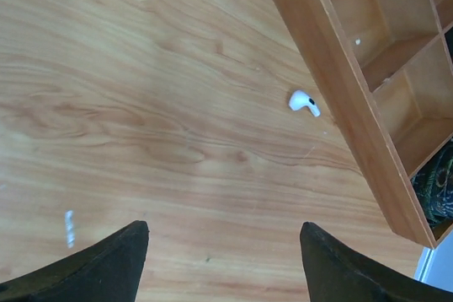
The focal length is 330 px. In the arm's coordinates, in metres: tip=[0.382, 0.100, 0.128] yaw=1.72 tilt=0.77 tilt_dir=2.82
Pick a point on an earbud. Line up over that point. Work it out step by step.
Earbud: pixel (301, 100)
Going straight down, the gripper lands at: (170, 187)
Offset right in the picture ≈ 0.105 m
Offset up in the picture ≈ 0.065 m
Picture right, in the arm's axes = (cos(yaw), sin(yaw)) = (cos(1.72), sin(1.72)) = (-0.149, 0.989)
Picture up, in the arm's axes = (-sin(yaw), cos(yaw)) = (-0.989, -0.149)
Move = offset right × picture right + offset up × picture up = 0.105 × (-0.149, 0.989) + 0.065 × (-0.989, -0.149) = (-0.080, 0.094) m
Target = tip + move = (0.382, 0.100) + (-0.080, 0.094) = (0.302, 0.194) m
Length of the move = √((-0.080)² + 0.094²) = 0.123 m
Lined up to begin with (within 0.02 m)? 0.123 ≥ 0.02, so no
